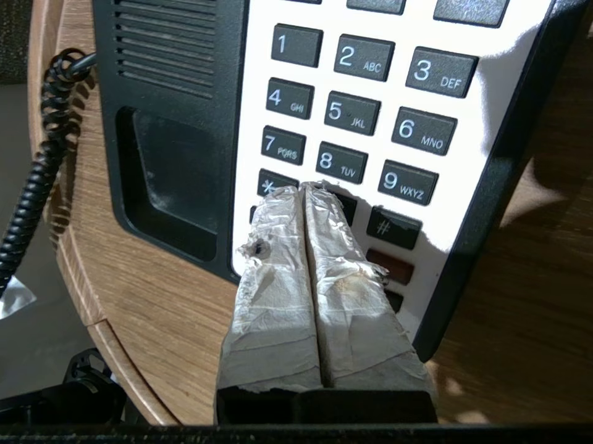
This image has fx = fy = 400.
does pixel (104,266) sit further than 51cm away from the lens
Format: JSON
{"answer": false}

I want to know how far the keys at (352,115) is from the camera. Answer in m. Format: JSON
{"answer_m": 0.109}

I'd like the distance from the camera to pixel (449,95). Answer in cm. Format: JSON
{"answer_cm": 9.7}

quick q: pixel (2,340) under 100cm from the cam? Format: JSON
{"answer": true}

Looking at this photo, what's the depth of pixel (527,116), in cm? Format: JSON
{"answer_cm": 9.4}

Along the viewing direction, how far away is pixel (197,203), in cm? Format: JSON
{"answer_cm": 16.6}

